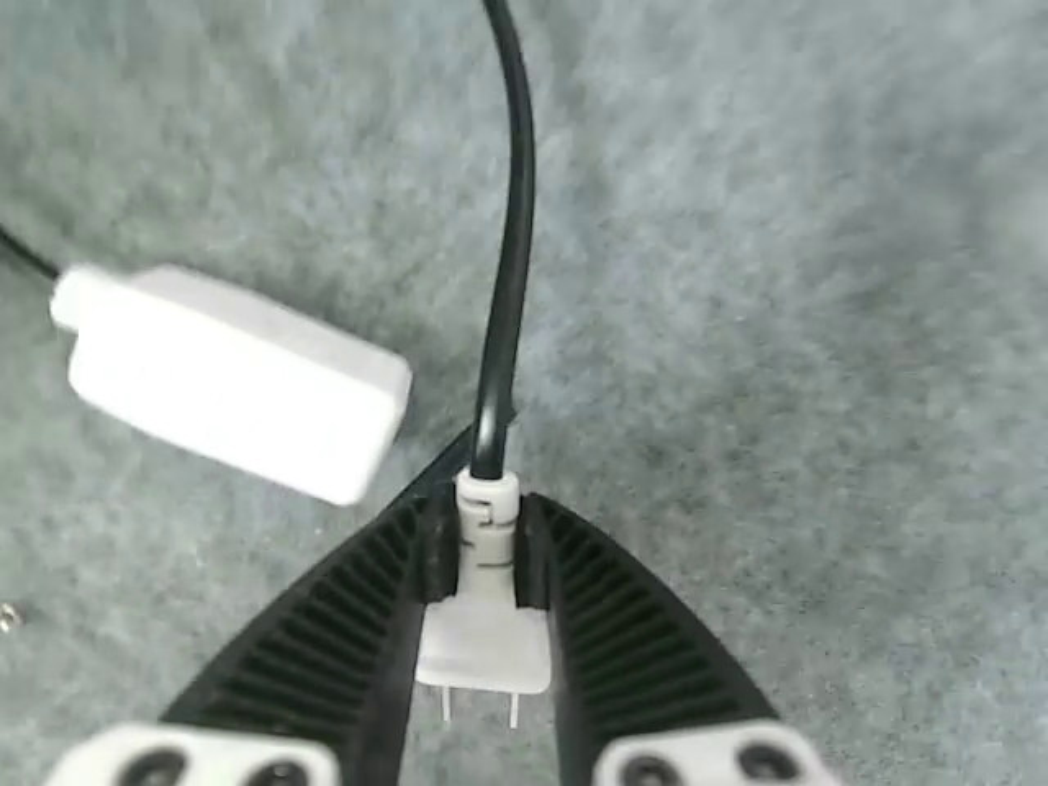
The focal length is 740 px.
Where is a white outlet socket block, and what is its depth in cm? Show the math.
Pixel: (231, 382)
Endpoints: (52, 307), (394, 435)
Span in pixels = sqrt((394 - 52)^2 + (435 - 307)^2) = 365 px
True span ≈ 6.3 cm
Depth = focal length * true span / span in pixels = 740 * 6.3 / 365 = 12.8 cm
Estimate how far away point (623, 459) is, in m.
0.166
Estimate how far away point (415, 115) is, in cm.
14.0
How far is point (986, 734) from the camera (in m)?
0.209
